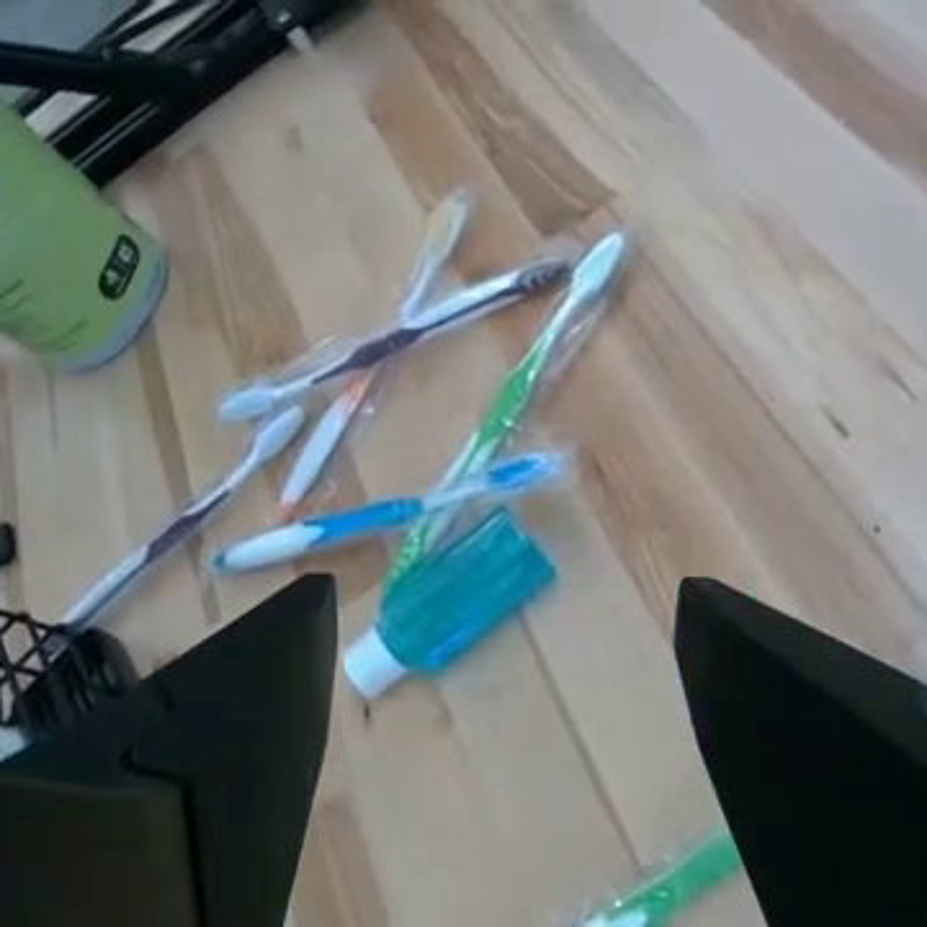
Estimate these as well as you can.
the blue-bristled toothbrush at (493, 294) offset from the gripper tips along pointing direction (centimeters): 30.3
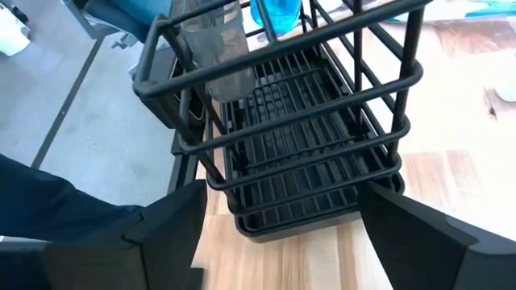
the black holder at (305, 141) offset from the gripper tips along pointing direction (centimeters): 6.2
